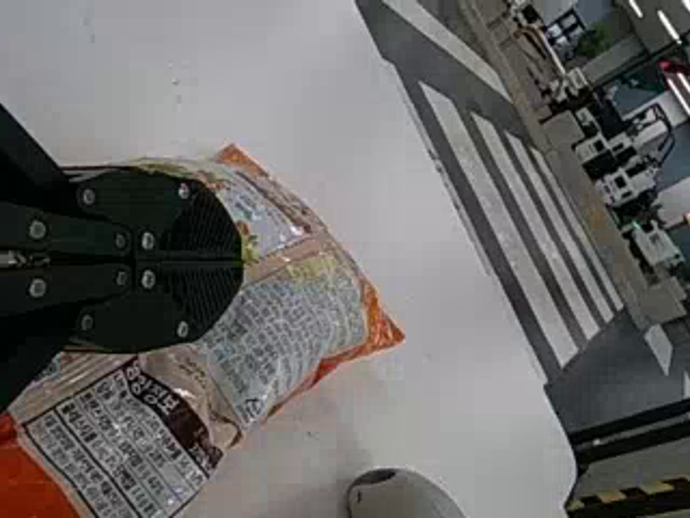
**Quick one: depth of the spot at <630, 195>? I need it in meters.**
8.21 metres.

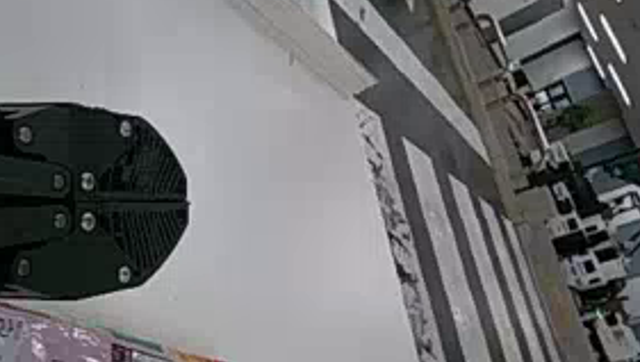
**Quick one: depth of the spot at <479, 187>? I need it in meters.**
5.24 metres.

